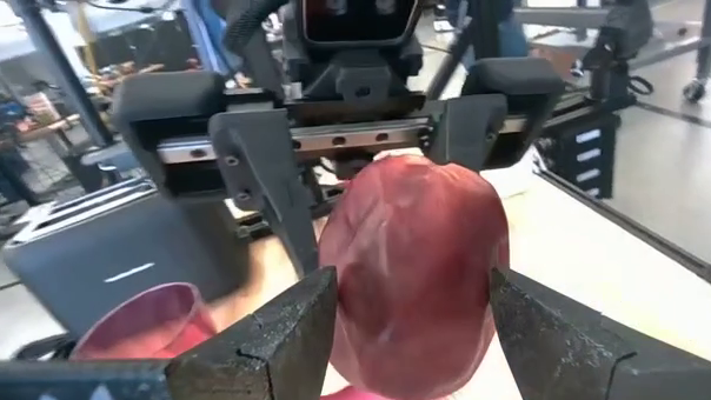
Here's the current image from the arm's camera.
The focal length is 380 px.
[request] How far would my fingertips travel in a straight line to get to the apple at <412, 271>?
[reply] 7 mm
